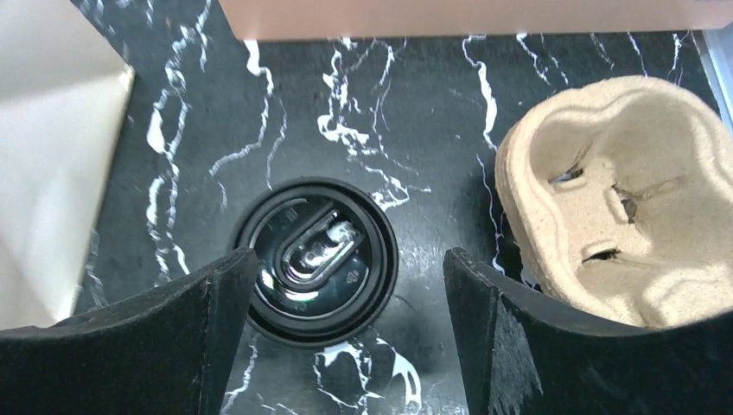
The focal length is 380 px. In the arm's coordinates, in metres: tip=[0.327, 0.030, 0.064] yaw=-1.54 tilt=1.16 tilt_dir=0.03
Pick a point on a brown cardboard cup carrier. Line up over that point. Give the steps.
Brown cardboard cup carrier: pixel (615, 166)
Going straight down, the gripper lands at: (349, 268)
Offset right in the picture ≈ 0.143 m
Offset up in the picture ≈ 0.054 m
Picture right, in the arm's axes = (cos(yaw), sin(yaw)) = (cos(-1.54), sin(-1.54)) = (0.031, -1.000)
Picture up, in the arm's axes = (-sin(yaw), cos(yaw)) = (1.000, 0.031)
Move = offset right * picture right + offset up * picture up = 0.143 * (0.031, -1.000) + 0.054 * (1.000, 0.031) = (0.058, -0.141) m
Target = tip + move = (0.327, 0.030) + (0.058, -0.141) = (0.385, -0.111) m
Length of the move = sqrt(0.058^2 + (-0.141)^2) = 0.152 m
Lined up to begin with (within 0.02 m)? 0.152 >= 0.02, so no
